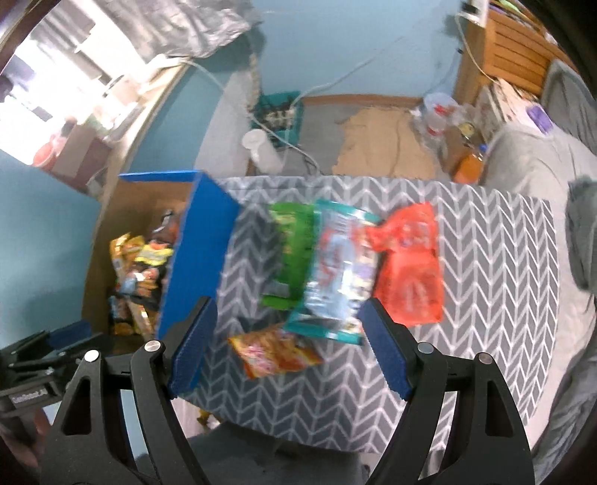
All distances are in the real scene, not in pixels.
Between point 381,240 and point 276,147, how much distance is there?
1033 mm

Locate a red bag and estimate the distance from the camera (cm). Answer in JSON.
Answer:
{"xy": [410, 269], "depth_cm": 22.4}

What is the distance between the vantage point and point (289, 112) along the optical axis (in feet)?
3.814

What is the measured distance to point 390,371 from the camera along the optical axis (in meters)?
0.071

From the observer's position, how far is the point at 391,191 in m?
0.287

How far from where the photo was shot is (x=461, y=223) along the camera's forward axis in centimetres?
24.6

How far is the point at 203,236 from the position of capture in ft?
0.894

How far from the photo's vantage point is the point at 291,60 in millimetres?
941

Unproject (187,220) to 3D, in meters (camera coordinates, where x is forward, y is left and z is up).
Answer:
(0.237, 0.112, 0.024)

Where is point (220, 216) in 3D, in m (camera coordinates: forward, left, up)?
(0.302, 0.092, 0.034)

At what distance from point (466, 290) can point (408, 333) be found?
233 mm

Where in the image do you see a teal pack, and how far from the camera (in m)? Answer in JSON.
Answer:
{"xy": [340, 269], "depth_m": 0.239}

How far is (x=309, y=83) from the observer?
1083 mm

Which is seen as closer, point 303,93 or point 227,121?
point 227,121

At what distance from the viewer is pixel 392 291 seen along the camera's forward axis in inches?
8.87

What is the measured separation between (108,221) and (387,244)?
1.435 feet

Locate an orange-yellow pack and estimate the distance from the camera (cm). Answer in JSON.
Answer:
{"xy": [276, 351], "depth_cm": 23.6}

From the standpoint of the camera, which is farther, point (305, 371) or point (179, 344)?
point (305, 371)

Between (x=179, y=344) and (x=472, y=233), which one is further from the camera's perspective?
(x=472, y=233)

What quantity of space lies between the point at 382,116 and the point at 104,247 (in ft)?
4.510
